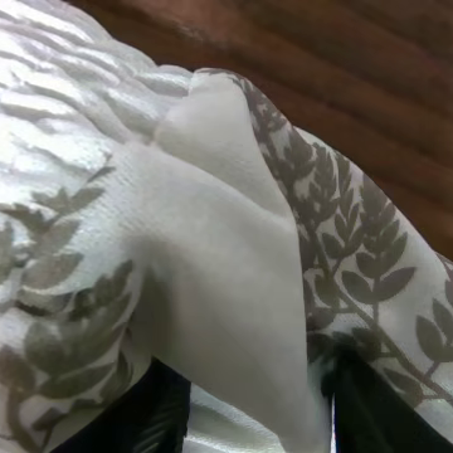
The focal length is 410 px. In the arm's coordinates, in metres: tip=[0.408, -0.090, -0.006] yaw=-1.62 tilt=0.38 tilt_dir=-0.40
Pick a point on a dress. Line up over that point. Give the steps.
Dress: pixel (227, 252)
Going straight down, the gripper lands at: (251, 372)
Offset right in the picture ≈ -0.008 m
Offset up in the picture ≈ 0.031 m
Picture right, in the arm's axes = (cos(yaw), sin(yaw)) = (cos(-1.62), sin(-1.62)) = (-0.049, -0.999)
Picture up, in the arm's axes = (-sin(yaw), cos(yaw)) = (0.999, -0.049)
Move = offset right × picture right + offset up × picture up = -0.008 × (-0.049, -0.999) + 0.031 × (0.999, -0.049) = (0.031, 0.006) m
Goal = tip + move = (0.408, -0.090) + (0.031, 0.006) = (0.439, -0.084) m
Length of the move = √(0.031² + 0.006²) = 0.032 m
Lined up to begin with (within 0.02 m)? 0.032 ≥ 0.02, so no
